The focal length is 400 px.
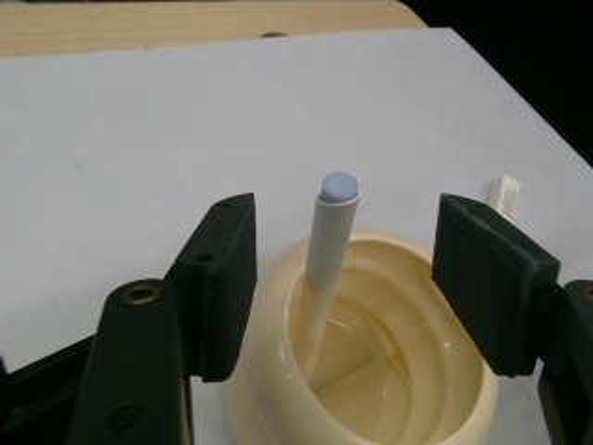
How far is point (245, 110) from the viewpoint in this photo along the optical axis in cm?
33.3

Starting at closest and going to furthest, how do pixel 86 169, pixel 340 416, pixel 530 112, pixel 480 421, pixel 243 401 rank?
1. pixel 480 421
2. pixel 243 401
3. pixel 340 416
4. pixel 86 169
5. pixel 530 112

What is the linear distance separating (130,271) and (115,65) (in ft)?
0.598

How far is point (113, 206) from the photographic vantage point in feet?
0.837

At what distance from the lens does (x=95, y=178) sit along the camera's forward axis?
263 millimetres

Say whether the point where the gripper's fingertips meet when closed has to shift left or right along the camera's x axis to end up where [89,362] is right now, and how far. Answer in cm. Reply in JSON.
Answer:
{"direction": "left", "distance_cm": 4.6}

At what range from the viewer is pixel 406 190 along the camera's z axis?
13.04 inches

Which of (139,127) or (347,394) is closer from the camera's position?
(347,394)

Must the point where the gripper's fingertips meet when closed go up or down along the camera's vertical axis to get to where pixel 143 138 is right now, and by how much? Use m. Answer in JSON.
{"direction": "up", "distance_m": 0.067}

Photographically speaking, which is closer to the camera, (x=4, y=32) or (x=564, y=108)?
(x=4, y=32)

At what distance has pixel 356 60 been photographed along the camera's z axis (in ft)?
1.366

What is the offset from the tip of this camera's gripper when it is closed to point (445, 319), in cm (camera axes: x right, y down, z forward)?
(5.1, 3.7, 6.5)

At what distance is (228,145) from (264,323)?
0.195 metres

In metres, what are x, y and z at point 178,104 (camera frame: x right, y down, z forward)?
(-0.091, -0.092, 0.317)

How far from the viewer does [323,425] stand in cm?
12.5

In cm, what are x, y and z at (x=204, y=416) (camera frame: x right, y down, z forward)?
(-4.6, 9.8, 20.4)

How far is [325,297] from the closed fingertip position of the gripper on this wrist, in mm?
41

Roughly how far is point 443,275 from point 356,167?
233mm

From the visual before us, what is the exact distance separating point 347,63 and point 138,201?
25.9 cm

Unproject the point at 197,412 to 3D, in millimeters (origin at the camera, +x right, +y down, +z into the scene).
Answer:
(-50, 96, 204)

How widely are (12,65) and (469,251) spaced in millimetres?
340

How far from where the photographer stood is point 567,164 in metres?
0.421

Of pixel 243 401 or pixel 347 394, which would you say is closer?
pixel 243 401

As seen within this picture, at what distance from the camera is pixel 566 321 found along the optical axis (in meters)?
0.068

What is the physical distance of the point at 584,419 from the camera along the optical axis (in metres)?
0.063

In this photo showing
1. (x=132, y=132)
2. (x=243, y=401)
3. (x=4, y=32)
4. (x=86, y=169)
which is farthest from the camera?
(x=4, y=32)

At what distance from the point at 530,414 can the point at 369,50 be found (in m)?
0.369
